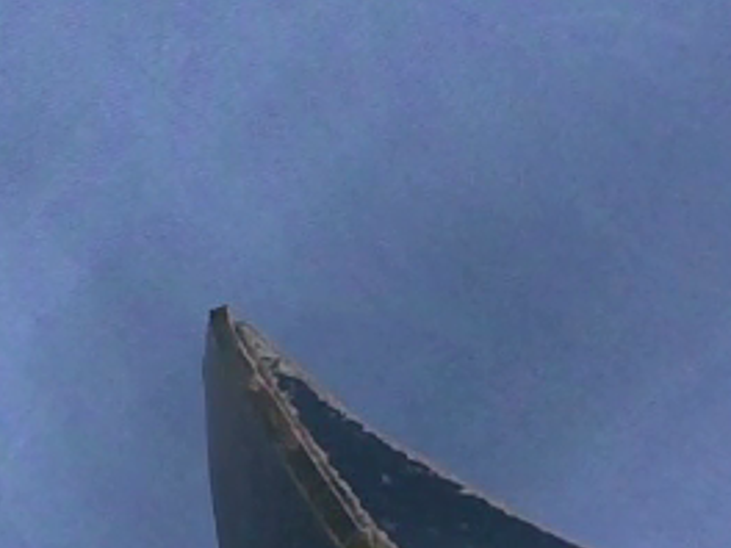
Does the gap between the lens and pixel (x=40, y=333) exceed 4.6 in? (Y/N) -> Y
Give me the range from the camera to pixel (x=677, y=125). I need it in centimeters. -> 21.9 cm
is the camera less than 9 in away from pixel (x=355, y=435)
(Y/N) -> Y
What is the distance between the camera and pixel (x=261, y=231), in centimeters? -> 20.3 cm
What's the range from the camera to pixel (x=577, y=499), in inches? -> 8.8 in
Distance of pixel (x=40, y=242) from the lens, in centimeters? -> 19.3 cm
